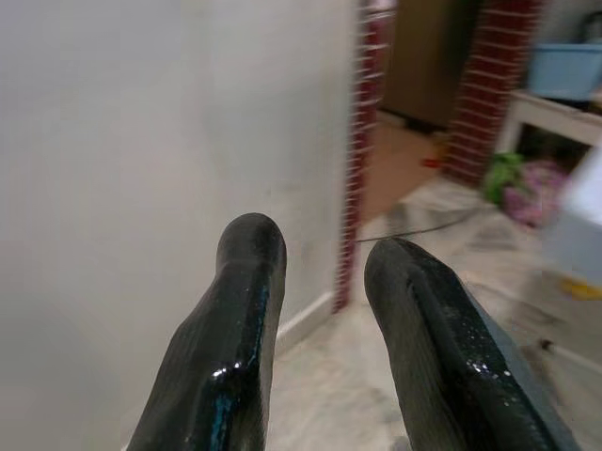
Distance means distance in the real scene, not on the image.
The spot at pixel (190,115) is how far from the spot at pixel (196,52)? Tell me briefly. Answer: roughly 0.080 m
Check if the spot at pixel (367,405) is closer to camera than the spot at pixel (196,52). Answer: No.
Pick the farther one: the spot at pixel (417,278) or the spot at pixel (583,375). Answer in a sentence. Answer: It's the spot at pixel (583,375).
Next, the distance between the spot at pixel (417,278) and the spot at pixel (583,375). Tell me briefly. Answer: Looks like 1.129 m.
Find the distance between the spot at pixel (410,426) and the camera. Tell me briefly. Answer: Roughly 0.076 m.
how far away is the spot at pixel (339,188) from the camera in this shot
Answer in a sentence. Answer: The depth is 0.847 m.
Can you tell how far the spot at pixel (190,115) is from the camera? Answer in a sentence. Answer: That's 0.518 m.
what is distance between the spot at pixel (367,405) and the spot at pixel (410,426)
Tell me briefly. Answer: Estimated: 0.887 m.
